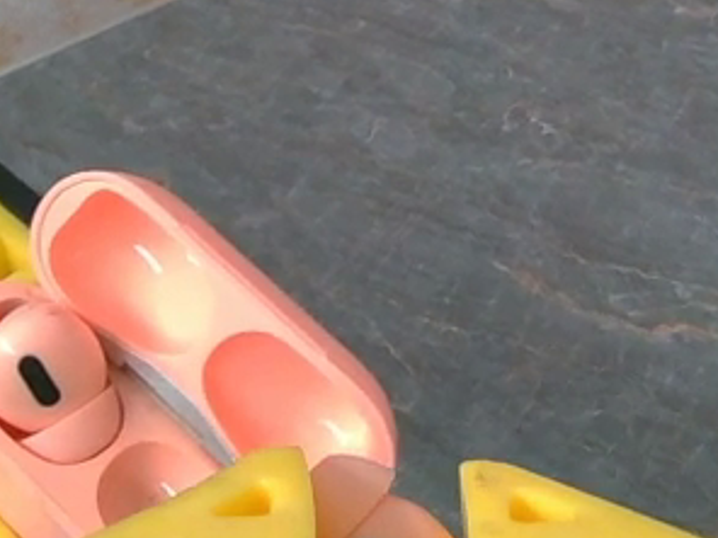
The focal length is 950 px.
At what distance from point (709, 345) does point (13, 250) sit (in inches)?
15.81

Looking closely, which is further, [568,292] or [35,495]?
[568,292]

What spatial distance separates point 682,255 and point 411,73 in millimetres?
228

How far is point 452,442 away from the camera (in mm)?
459

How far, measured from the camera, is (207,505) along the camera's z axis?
0.08m

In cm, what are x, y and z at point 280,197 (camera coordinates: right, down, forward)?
(-4.7, -4.4, 57.6)

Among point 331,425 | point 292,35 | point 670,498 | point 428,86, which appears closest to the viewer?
point 331,425

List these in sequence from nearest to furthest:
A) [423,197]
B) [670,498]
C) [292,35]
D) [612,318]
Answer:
1. [670,498]
2. [612,318]
3. [423,197]
4. [292,35]

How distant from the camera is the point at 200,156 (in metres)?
0.61

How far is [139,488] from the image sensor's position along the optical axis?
12.7cm

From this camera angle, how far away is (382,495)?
0.10 meters

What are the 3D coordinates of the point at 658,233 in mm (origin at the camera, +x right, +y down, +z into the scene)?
(169, -20, 529)

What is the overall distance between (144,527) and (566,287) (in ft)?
1.48

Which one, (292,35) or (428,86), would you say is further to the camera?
(292,35)

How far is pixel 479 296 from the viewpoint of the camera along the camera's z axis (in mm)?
513

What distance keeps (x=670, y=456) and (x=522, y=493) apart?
386 mm

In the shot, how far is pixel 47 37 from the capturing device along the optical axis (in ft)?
2.56

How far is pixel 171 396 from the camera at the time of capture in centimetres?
13.0

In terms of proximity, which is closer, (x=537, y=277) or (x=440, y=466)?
(x=440, y=466)

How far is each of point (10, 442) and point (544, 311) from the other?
1.325ft

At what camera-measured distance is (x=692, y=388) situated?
0.46m

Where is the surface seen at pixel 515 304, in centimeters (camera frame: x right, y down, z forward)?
(8.4, 1.8, 50.7)

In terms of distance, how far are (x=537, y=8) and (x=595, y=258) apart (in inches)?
9.55
